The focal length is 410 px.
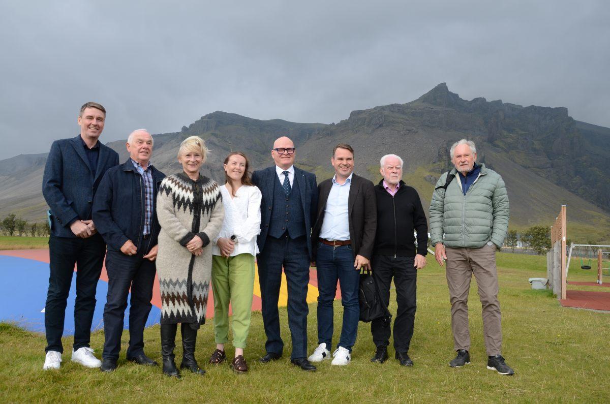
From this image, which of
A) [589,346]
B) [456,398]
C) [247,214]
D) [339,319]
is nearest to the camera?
[456,398]

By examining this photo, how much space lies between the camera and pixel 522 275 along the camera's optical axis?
2142 cm

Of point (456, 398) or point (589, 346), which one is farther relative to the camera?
point (589, 346)

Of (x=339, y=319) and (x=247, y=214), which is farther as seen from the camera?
(x=339, y=319)

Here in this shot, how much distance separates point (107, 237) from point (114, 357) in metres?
1.30

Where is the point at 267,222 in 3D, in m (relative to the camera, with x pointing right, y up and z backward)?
(-0.46, -0.26, -5.03)

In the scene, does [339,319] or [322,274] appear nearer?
[322,274]

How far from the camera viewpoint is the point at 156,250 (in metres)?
4.61

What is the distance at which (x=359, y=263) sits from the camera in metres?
5.09

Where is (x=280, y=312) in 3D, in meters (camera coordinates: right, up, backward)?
(-0.52, -2.37, -8.83)

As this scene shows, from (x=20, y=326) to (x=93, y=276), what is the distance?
10.3 ft

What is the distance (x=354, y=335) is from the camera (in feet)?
17.3

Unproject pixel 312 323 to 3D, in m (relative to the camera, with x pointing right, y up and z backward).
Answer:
(0.14, -2.24, -7.52)

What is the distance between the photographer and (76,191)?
444 cm

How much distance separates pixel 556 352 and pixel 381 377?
2871 millimetres

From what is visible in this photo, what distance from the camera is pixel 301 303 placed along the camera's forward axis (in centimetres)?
512

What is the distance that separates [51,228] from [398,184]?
4088mm

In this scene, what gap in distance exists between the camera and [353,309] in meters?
5.25

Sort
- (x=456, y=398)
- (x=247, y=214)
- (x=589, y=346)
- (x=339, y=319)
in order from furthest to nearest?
(x=339, y=319) → (x=589, y=346) → (x=247, y=214) → (x=456, y=398)

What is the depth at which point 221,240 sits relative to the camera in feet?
15.5

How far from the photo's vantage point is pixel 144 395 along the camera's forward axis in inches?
145

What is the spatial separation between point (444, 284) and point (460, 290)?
1105 cm

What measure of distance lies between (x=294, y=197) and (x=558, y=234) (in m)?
10.2
